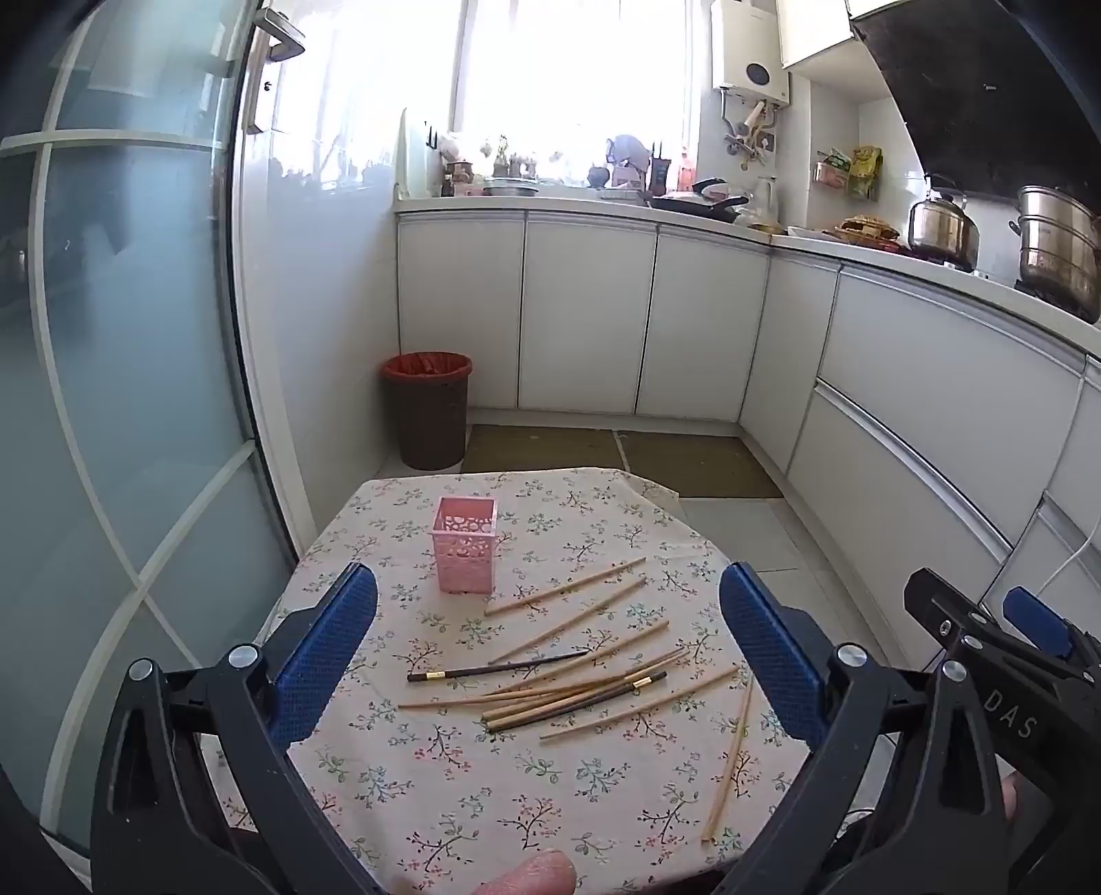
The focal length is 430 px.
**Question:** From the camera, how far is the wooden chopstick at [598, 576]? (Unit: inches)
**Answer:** 21.6 in.

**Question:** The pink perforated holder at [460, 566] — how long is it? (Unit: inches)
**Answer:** 4.8 in.

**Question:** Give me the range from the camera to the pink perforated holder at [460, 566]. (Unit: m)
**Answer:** 0.491 m.

